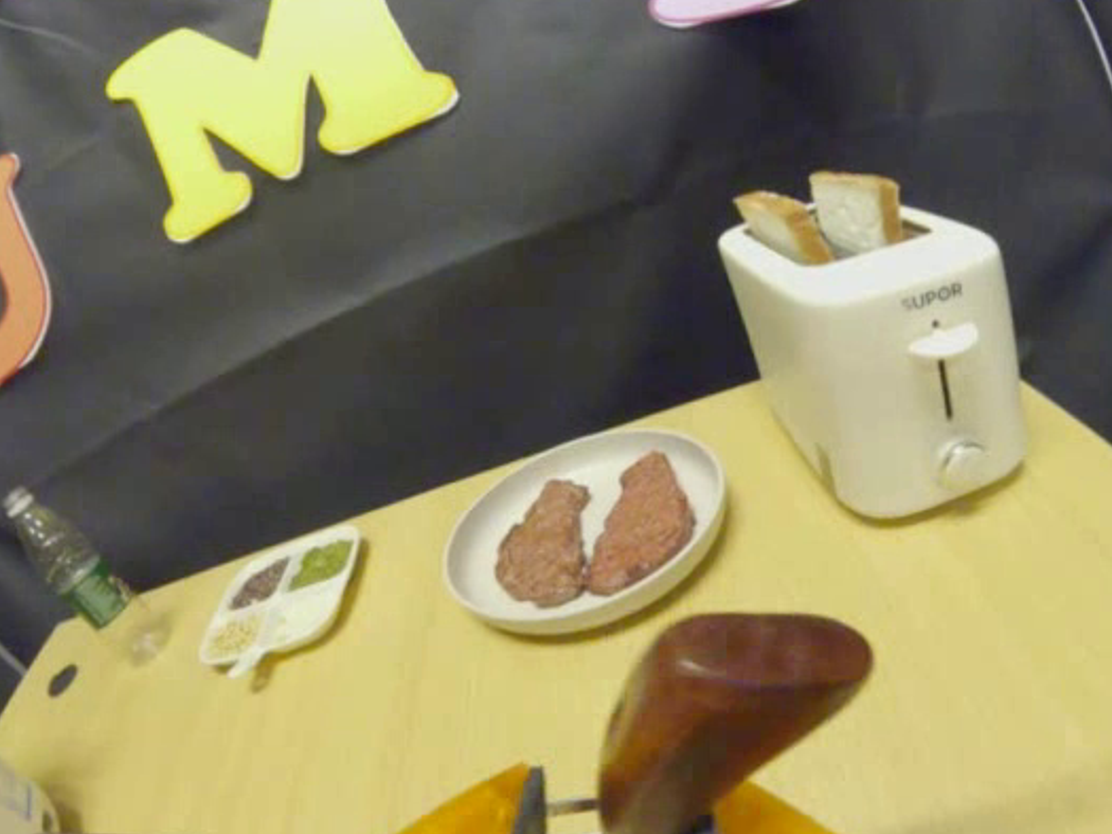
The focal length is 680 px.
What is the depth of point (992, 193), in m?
0.571
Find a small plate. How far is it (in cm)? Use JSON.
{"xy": [596, 458], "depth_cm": 53.4}
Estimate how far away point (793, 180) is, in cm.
58.0
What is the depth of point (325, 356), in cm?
65.5
